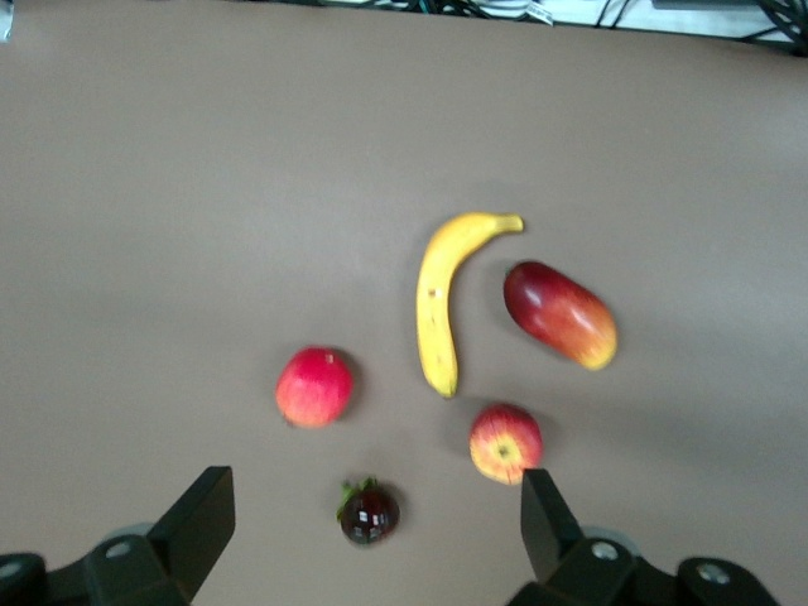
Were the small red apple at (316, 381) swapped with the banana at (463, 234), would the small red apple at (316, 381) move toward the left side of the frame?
No.

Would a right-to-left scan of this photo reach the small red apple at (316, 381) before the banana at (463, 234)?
No.

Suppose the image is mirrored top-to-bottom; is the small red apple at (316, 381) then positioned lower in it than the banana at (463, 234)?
No.

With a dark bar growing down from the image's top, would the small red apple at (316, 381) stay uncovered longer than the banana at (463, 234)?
Yes.

